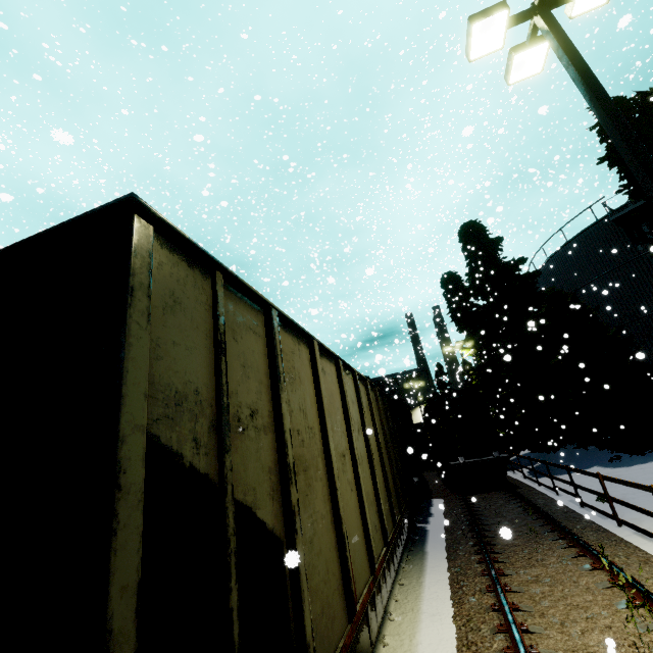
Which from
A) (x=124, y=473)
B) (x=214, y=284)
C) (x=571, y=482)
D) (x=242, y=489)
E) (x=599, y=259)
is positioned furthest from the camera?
(x=599, y=259)

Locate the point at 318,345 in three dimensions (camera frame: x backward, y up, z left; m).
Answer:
(-4.30, -0.25, 0.10)

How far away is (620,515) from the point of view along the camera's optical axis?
31.6ft

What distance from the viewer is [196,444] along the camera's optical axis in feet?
5.73

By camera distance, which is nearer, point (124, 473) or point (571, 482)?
point (124, 473)

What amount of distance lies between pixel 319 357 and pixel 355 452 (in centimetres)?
146

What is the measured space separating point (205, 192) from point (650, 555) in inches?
456

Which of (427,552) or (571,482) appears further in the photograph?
(571,482)

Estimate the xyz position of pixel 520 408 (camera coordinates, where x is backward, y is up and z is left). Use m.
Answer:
(-19.22, -4.83, -11.44)

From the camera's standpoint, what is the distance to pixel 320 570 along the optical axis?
2.78 m

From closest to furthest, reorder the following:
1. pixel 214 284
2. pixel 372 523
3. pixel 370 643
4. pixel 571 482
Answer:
pixel 214 284, pixel 370 643, pixel 372 523, pixel 571 482

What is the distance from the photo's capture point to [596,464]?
15.7m

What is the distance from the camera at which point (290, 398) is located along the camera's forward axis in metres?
3.10

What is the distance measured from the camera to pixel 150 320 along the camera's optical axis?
1639mm

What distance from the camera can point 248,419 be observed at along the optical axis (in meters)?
2.30

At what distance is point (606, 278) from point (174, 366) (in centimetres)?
2486

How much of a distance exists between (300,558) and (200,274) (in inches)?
83.4

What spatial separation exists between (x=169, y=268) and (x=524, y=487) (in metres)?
19.4

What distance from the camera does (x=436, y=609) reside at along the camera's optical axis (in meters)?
6.09

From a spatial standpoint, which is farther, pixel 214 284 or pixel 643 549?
pixel 643 549

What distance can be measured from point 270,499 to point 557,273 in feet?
87.2

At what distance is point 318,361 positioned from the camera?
158 inches

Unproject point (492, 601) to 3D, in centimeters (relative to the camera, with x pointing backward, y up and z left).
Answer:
(-592, -499, -301)
